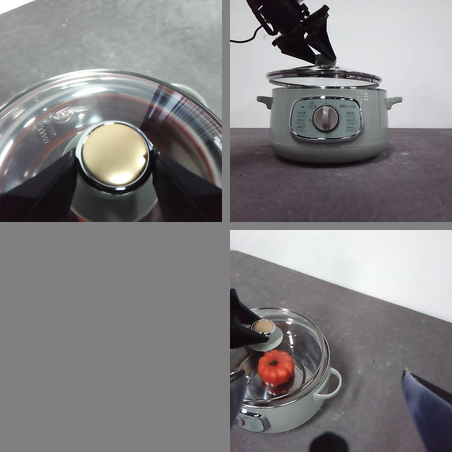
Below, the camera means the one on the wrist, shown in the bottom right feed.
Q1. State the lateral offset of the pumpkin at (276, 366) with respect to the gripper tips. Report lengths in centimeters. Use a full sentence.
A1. With respect to the gripper tips, the lateral displacement of the pumpkin at (276, 366) is 10 centimeters to the left.

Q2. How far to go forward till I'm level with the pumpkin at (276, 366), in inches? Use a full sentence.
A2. Projected onto the approach axis, the distance from the fingertips to the pumpkin at (276, 366) comes to 12 inches.

